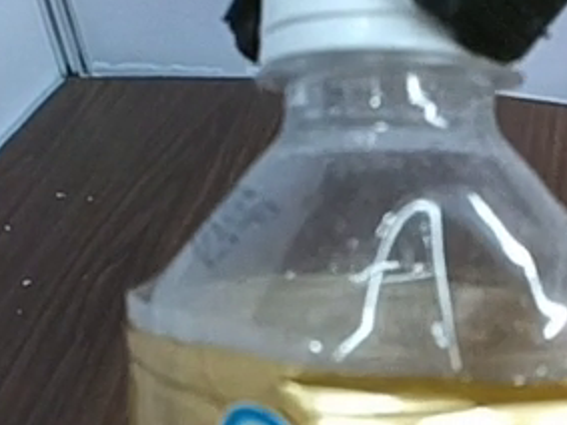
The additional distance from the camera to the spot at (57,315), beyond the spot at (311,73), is 16.7 inches.
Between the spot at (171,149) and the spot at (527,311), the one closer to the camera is the spot at (527,311).
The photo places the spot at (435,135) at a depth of 2.6 inches.
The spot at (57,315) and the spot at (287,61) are 18.4 inches apart.
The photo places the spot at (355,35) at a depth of 2.5 inches.
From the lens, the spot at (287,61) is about 2.8 inches away.
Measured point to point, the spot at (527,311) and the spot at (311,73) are 1.3 inches apart.
